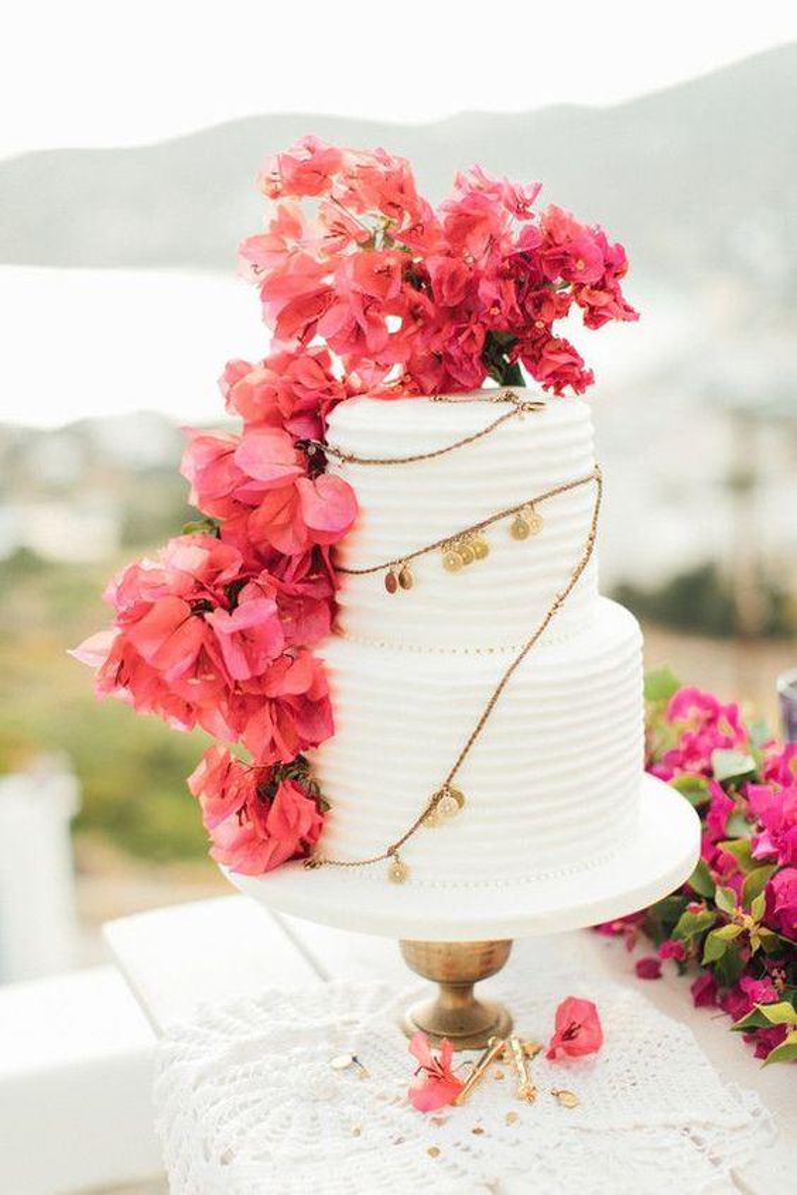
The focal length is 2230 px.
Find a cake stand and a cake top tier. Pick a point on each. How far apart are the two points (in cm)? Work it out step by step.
Cake stand: at (488, 910), depth ≈ 121.3 cm
Cake top tier: at (458, 506), depth ≈ 121.9 cm
Offset in the image plane ≈ 22.0 cm
Depth offset = 121.9 - 121.3 = 0.6 cm
Total distance = √(offset in the image plane² + depth offset²) = √(22.0² + 0.6²) = 22.0 cm
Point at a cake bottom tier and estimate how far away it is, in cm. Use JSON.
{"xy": [510, 769], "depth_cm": 122.8}
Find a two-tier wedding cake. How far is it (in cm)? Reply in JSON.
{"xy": [481, 685], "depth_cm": 121.7}
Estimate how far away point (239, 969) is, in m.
1.472
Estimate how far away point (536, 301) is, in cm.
123.1
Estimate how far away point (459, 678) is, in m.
1.216
